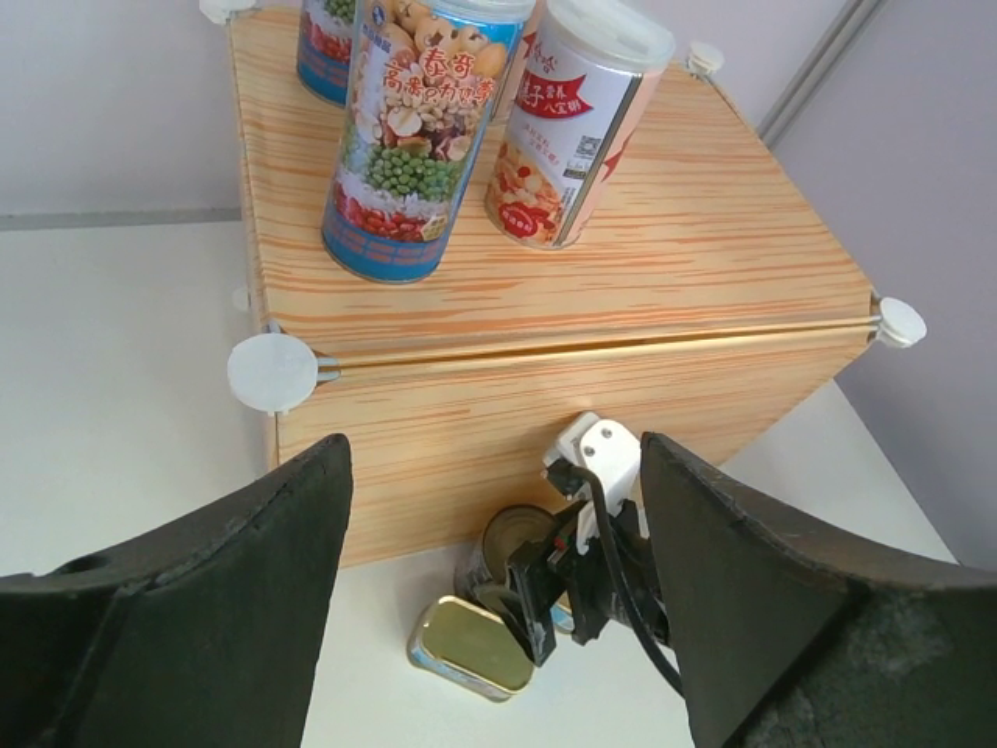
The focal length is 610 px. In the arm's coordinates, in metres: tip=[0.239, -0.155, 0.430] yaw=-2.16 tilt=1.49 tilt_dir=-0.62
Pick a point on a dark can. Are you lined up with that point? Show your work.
Dark can: at (323, 42)
Where the gripper would land if lowered vertically: (354, 688)
Offset right in the picture: about -0.084 m
Offset up in the picture: about 0.291 m
Picture right, in the arm's axes = (cos(yaw), sin(yaw)) = (cos(-2.16), sin(-2.16)) = (-0.556, -0.831)
Picture up, in the arm's axes = (-sin(yaw), cos(yaw)) = (0.831, -0.556)
Move = offset right * picture right + offset up * picture up = -0.084 * (-0.556, -0.831) + 0.291 * (0.831, -0.556) = (0.289, -0.092) m
Target = tip + move = (0.239, -0.155) + (0.289, -0.092) = (0.528, -0.247) m
Distance to move = sqrt(0.289^2 + (-0.092)^2) = 0.303 m
Lined up (within 0.02 m)? 0.303 >= 0.02, so no
